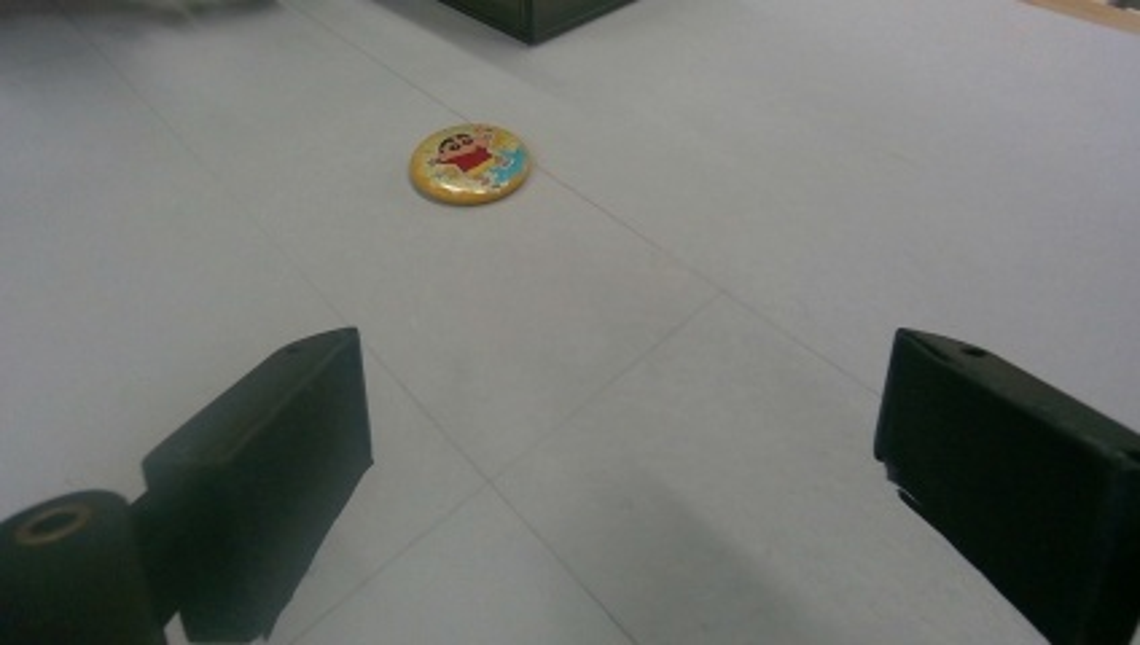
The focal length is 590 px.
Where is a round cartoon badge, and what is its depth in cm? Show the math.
Pixel: (469, 167)
Edge pixels: (412, 163), (528, 163)
Size in pixels = 528 - 412 = 116 px
Actual size ≈ 4.2 cm
Distance = focal length * actual size / size in pixels = 590 * 4.2 / 116 = 21.4 cm
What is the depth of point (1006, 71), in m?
0.276
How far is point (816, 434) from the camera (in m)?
0.152
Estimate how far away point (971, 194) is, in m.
0.217
